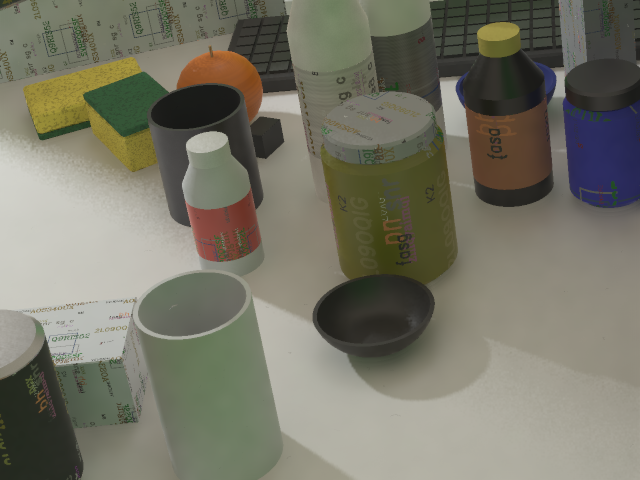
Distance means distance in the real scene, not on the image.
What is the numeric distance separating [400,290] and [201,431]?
0.674 feet

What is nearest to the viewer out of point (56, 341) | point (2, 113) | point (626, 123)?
point (56, 341)

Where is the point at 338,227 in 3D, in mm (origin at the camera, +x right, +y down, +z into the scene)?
(13, -9, 1123)

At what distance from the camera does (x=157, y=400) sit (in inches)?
38.07

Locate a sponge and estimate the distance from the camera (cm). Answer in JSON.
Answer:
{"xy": [125, 118], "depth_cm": 132.9}

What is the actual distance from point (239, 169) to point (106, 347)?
7.20 inches

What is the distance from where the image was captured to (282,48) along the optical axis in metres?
1.448

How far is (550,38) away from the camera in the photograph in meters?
1.384

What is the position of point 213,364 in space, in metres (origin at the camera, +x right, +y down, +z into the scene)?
(-0.061, 0.071, 0.933)

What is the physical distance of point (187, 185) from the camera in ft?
3.774

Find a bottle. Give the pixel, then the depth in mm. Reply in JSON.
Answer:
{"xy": [221, 207], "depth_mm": 1146}

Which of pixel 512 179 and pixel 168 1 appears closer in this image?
pixel 512 179

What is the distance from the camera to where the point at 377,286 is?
110.7cm

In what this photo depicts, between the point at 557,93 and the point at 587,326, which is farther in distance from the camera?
the point at 557,93

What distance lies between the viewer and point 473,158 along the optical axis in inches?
47.30

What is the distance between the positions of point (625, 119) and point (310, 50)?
0.749ft

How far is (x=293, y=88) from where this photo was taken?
1.410 meters

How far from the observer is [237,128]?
1.213m

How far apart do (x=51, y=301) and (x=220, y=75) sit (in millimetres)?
252
